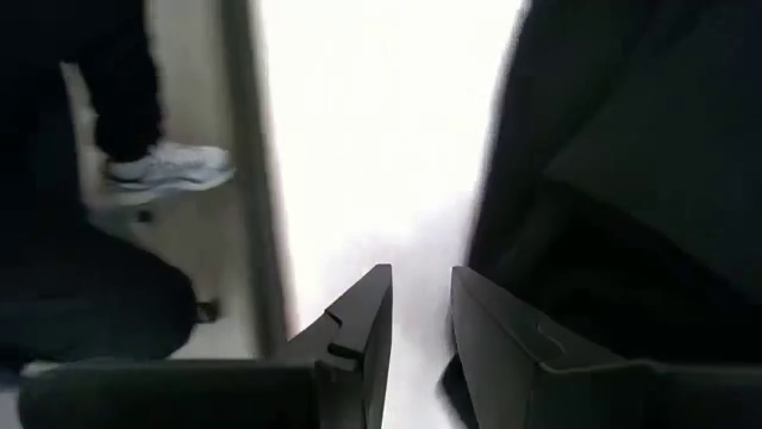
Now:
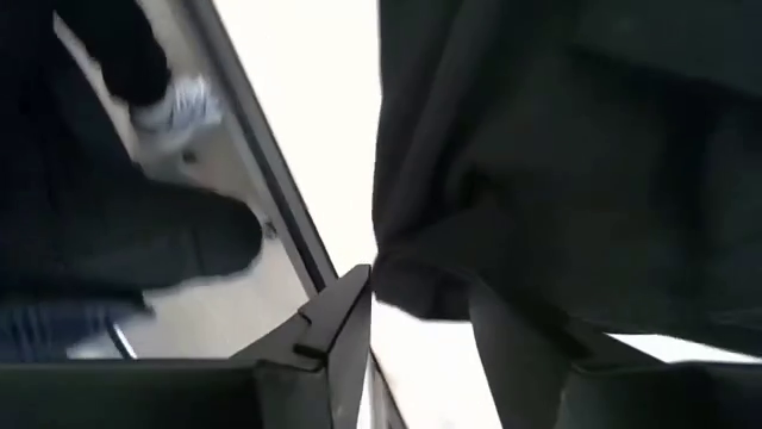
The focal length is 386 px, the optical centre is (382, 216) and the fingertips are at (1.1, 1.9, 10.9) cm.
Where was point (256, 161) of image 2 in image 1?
[247, 236]
